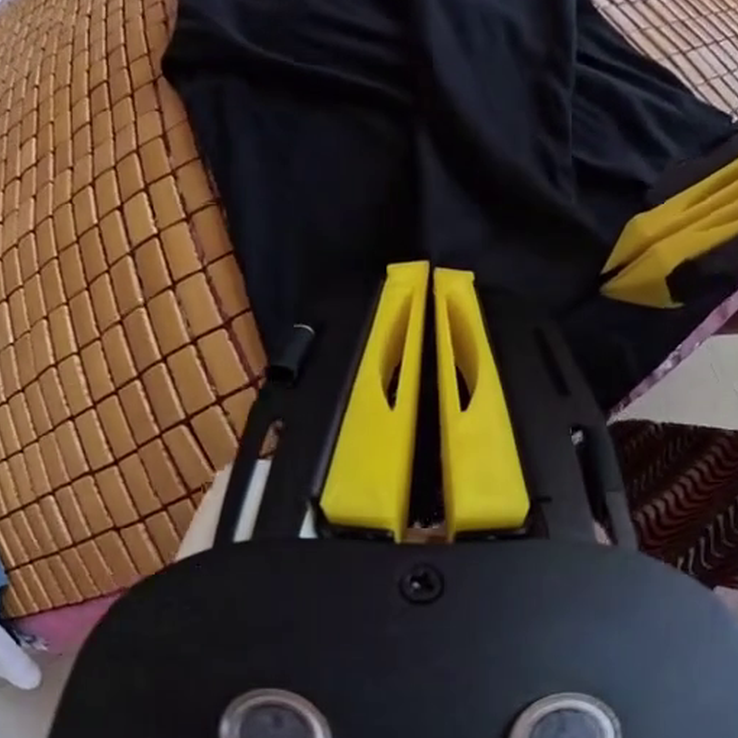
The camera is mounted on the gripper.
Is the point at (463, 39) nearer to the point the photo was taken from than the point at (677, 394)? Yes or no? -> Yes
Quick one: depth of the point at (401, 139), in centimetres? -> 20.4
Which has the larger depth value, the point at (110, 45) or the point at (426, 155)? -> point at (110, 45)
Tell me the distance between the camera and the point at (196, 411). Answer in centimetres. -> 21.6
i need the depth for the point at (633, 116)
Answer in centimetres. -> 17.9
